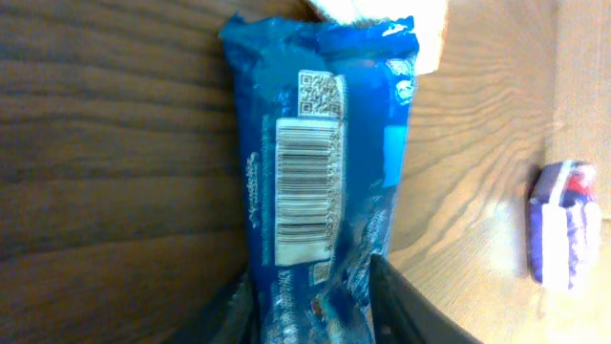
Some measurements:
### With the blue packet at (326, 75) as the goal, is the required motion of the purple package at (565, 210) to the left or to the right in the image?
left

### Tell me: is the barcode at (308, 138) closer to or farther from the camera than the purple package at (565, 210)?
closer

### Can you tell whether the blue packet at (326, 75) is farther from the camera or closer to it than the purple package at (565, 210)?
closer

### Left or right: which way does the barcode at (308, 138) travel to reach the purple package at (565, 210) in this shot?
right

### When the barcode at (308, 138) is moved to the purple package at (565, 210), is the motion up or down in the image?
down

